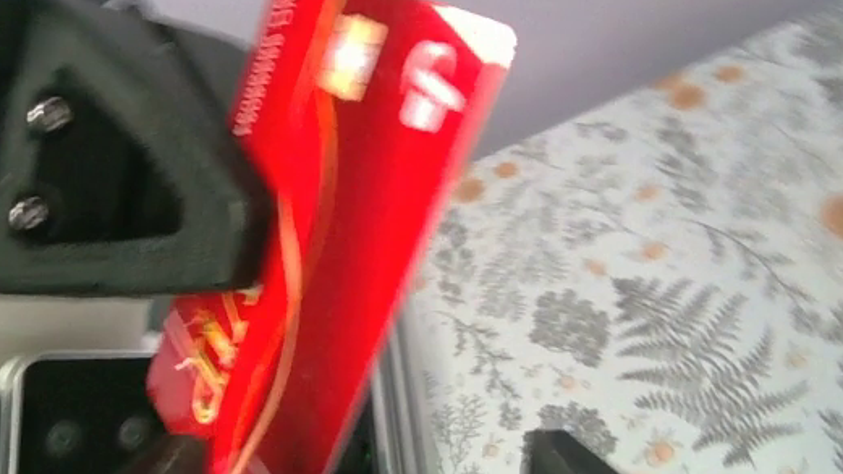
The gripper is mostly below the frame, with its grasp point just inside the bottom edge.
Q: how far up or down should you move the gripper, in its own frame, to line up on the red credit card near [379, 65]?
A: up by 0.052 m
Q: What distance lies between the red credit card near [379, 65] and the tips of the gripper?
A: ~0.054 m
